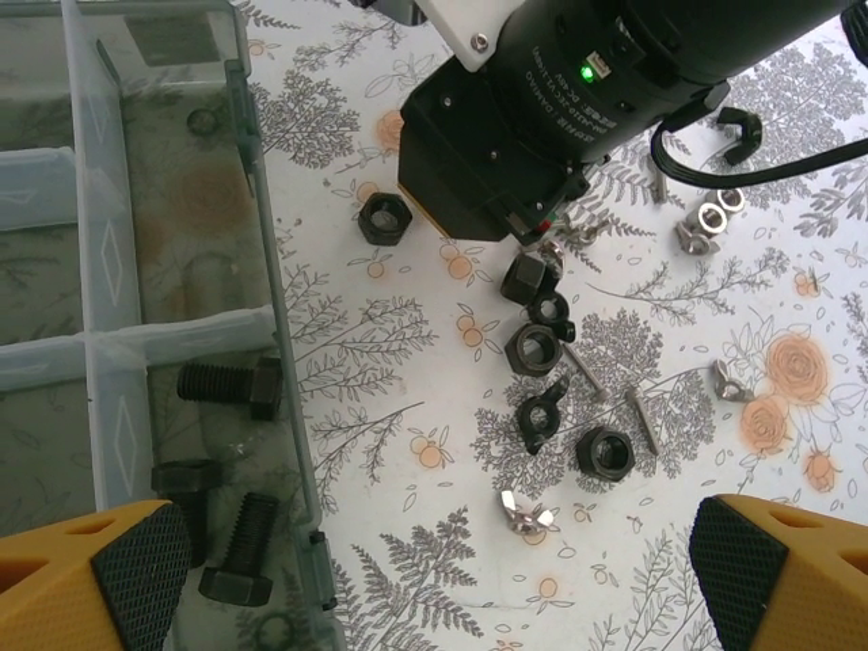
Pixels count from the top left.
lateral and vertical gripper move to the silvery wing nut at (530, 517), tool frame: 44 millimeters to the right; 111 millimeters down
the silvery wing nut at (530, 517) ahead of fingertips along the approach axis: 113 millimeters
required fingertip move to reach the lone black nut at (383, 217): 27 millimeters to the left; 5 millimeters up; 199 millimeters forward
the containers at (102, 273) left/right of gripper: Left
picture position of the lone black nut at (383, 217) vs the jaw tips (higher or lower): Higher
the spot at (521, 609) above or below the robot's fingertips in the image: Below
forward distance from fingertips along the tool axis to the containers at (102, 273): 117 millimeters
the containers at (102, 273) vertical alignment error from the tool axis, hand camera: 4 millimeters up
